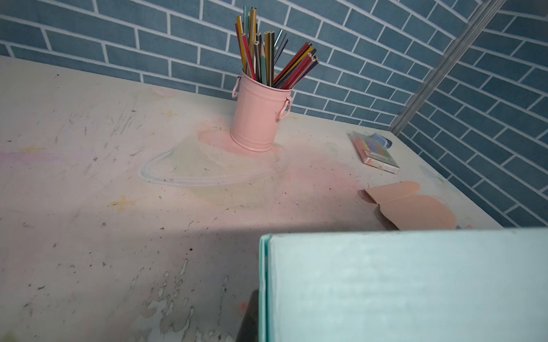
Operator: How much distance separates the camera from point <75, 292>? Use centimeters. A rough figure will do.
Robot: Roughly 16 centimetres
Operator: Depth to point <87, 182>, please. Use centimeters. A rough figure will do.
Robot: Roughly 23 centimetres
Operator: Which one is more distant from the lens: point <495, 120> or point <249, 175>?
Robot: Point <495, 120>
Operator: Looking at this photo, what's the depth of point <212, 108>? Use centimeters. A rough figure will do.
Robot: Roughly 45 centimetres
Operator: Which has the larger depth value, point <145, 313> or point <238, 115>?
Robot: Point <238, 115>
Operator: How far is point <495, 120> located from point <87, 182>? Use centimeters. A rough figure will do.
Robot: Roughly 96 centimetres
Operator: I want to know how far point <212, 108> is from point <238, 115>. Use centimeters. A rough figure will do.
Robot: Roughly 13 centimetres
